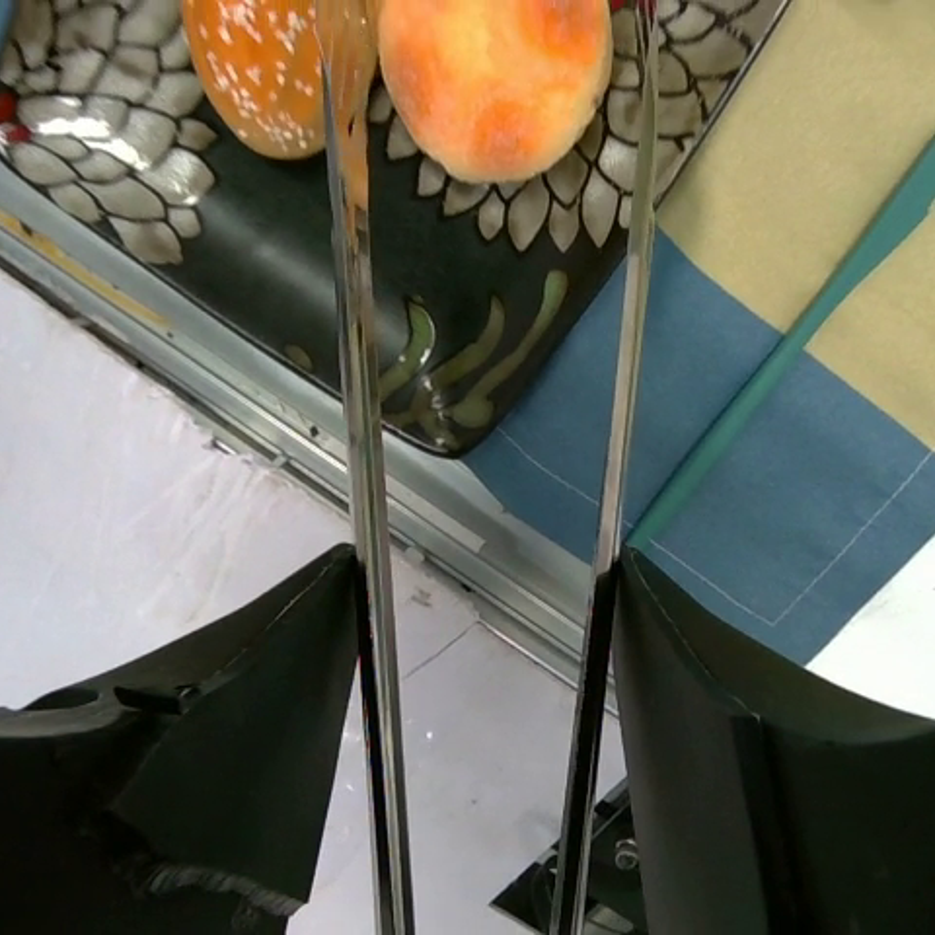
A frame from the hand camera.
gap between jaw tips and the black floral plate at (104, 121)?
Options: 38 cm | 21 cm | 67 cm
21 cm
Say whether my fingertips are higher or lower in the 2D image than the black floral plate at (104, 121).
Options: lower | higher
lower
